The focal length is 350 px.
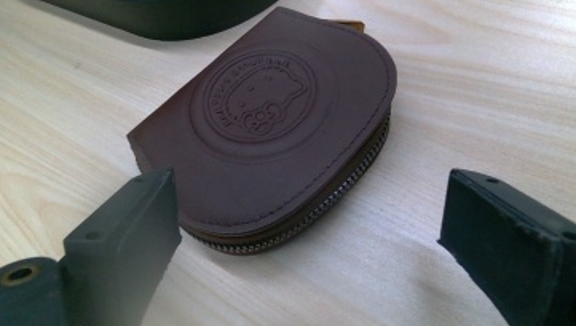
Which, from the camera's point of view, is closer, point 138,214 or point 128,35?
point 138,214

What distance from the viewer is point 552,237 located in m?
0.065

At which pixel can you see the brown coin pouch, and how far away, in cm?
(276,133), 13.5 cm

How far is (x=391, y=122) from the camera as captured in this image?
6.19 inches

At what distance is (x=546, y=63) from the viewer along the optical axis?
15.5 centimetres

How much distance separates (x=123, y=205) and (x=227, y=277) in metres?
0.075

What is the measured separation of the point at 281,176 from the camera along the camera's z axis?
0.125 meters

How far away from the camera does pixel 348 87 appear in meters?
0.139

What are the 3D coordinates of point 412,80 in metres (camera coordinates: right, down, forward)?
(0.059, -0.039, 0.165)

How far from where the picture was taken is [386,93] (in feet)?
0.441

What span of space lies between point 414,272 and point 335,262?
28mm

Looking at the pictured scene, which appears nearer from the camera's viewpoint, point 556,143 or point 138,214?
point 138,214

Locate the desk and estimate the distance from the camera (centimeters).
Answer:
[500,69], 15.9 centimeters

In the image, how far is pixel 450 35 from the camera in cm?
17.3

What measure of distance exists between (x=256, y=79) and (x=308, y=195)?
6.0cm

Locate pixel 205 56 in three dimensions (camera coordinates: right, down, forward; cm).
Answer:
(-4.9, -6.2, 20.2)

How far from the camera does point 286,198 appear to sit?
0.395 ft

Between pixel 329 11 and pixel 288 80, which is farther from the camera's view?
pixel 329 11
